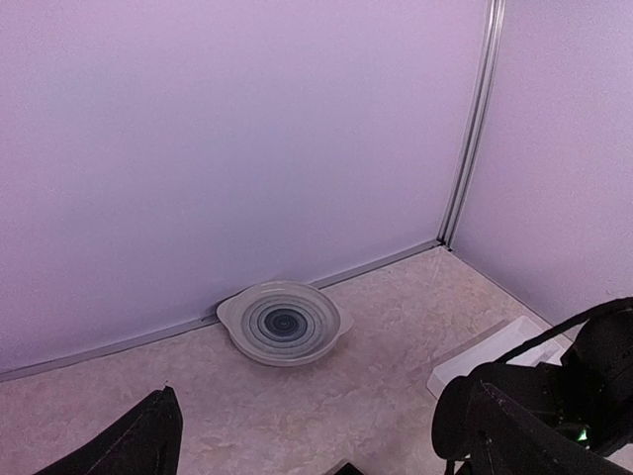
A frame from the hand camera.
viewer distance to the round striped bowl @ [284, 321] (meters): 0.569
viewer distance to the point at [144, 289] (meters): 0.499
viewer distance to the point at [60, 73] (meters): 0.296
